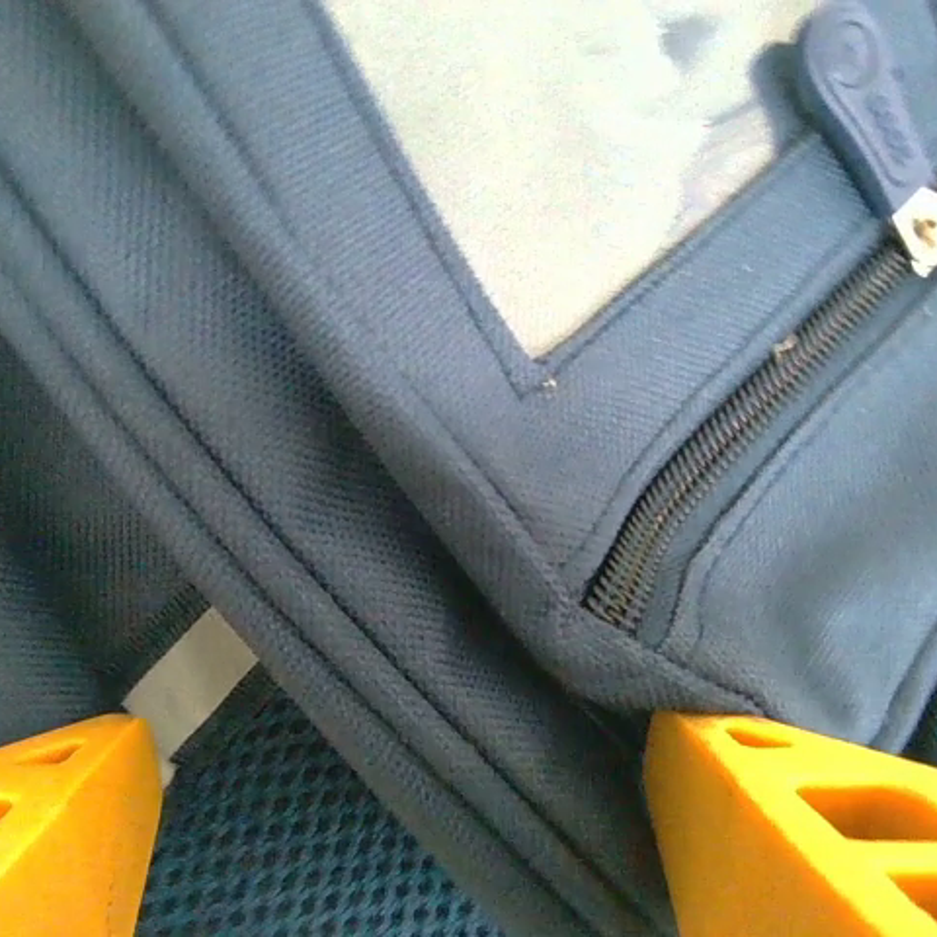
Q: Which way is the small white tag at pixel (192, 684) from the hand, and how far along each of the hand's axes? Roughly is fine. Tell me briefly.
A: Approximately 28mm to the left, 3mm up and 8mm forward.
Q: Which way is the dark zipper at pixel (715, 440) from the hand, and how far along each of the hand's axes? Roughly is fine. Tell me briefly.
A: Approximately 44mm to the right, 28mm up and 31mm forward.
